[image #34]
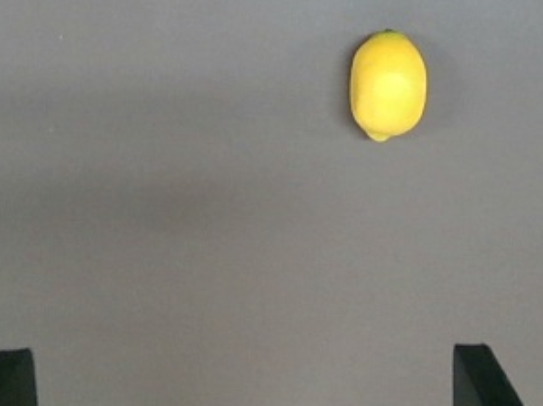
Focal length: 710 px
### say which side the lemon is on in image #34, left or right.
right

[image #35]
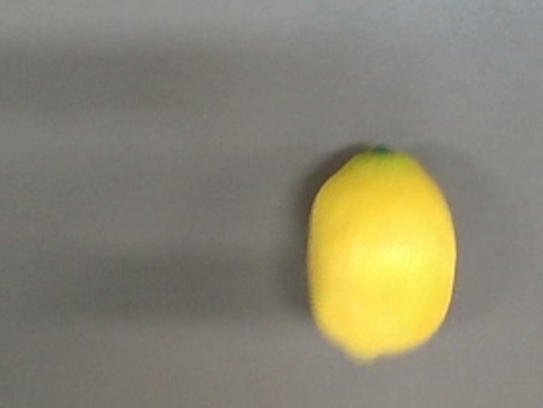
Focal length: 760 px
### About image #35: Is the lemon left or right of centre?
right

